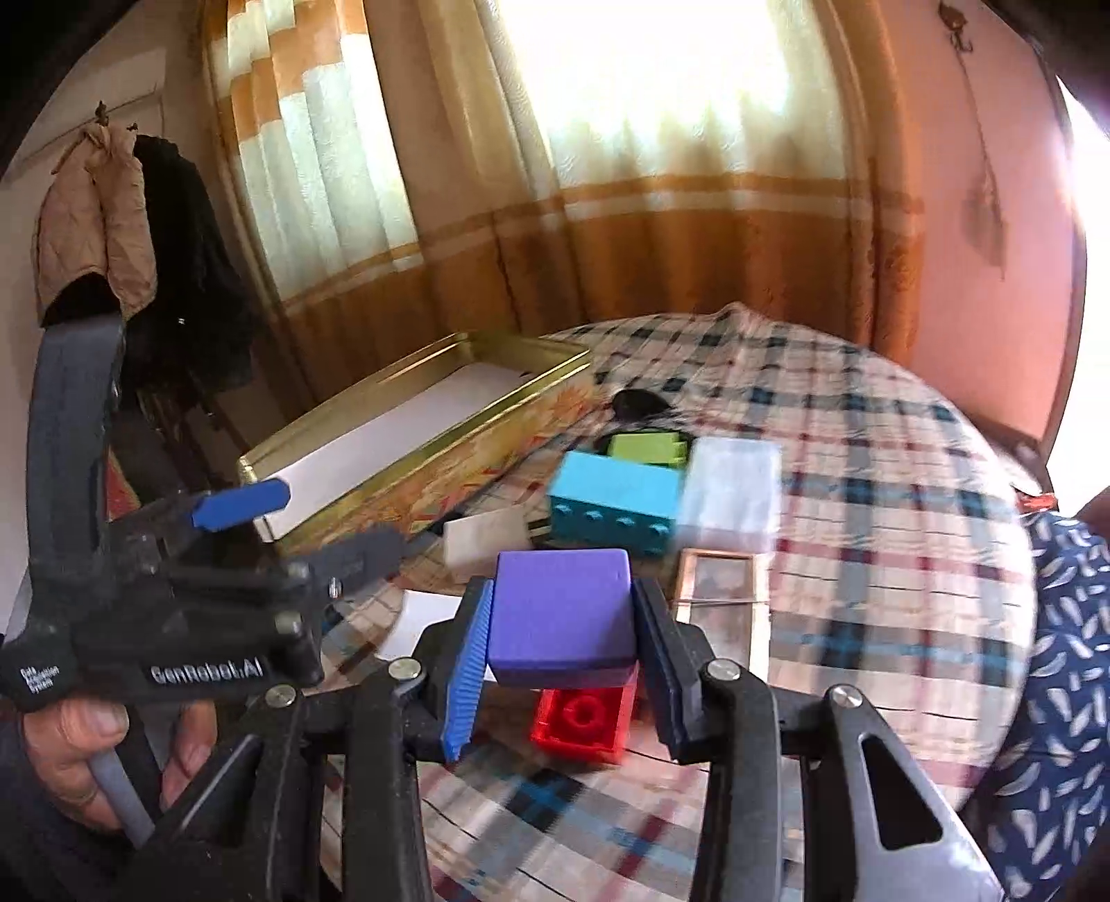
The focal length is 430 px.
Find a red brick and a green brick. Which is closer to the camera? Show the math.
Red brick: pixel (583, 718), depth ≈ 13.7 cm
Green brick: pixel (649, 444), depth ≈ 24.8 cm
Depths: 13.7 < 24.8
Closer: red brick
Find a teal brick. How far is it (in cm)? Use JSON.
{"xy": [614, 503], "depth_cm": 20.4}
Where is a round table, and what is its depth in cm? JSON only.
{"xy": [867, 486], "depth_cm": 20.9}
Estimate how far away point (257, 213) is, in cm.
97.9
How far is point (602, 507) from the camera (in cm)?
20.4
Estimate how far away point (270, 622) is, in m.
0.080
